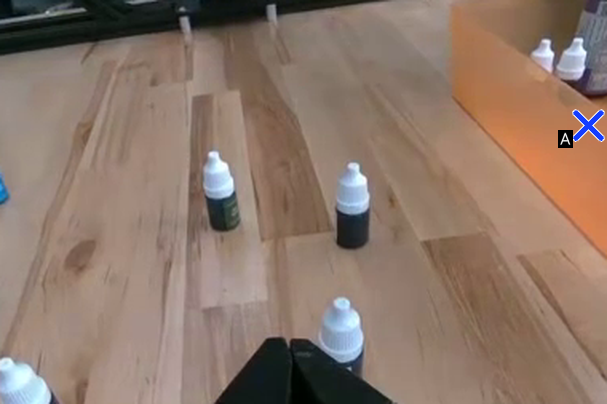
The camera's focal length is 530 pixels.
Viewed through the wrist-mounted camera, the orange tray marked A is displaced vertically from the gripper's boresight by 0.033 m up.
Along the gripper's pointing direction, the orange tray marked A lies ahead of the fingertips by 0.164 m.
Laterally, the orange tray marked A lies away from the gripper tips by 0.159 m right.
